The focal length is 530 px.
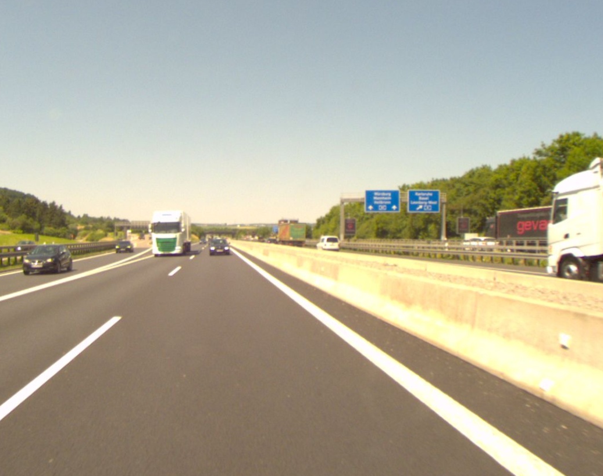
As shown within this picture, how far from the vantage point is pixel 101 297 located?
561 inches

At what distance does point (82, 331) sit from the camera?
9.09 m

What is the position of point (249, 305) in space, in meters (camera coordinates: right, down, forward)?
(-1.40, 1.60, 12.44)

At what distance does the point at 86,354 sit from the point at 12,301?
7.94m

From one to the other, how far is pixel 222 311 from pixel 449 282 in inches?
196

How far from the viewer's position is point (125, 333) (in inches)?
350

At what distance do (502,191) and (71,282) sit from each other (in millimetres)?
74695

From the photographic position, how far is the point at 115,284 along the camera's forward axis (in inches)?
718

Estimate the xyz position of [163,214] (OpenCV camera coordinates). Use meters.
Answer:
(-12.34, -1.97, 43.98)

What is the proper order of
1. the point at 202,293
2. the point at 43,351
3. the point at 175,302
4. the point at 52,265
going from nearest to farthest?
1. the point at 43,351
2. the point at 175,302
3. the point at 202,293
4. the point at 52,265

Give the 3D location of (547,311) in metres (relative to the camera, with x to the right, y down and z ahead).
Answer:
(3.16, 0.99, 7.77)

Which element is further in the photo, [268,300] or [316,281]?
[316,281]

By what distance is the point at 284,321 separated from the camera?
10324 mm

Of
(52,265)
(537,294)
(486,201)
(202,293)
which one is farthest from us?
(486,201)

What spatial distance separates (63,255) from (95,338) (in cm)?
1788

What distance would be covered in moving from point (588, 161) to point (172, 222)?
4204cm

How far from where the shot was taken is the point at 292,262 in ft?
71.4

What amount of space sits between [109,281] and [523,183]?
240ft

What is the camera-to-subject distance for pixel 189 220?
2163 inches

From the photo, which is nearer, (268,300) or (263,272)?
(268,300)

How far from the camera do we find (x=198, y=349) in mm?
7712

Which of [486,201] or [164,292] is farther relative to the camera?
[486,201]

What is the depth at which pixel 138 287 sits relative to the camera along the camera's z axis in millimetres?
16998
